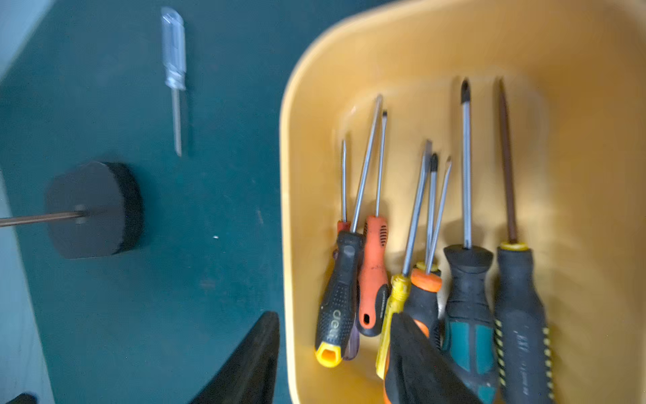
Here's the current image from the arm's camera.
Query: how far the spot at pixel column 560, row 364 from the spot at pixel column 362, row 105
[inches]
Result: About 8.0 inches apart.
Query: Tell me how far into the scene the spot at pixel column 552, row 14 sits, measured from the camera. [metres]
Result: 0.107 metres or so.
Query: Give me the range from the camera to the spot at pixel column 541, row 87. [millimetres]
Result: It's about 142 millimetres away.
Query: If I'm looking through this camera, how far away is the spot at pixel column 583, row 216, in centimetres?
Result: About 12.2 centimetres.
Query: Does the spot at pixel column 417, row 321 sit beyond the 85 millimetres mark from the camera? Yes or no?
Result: yes
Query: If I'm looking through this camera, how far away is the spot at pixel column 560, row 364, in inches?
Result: About 5.3 inches from the camera.
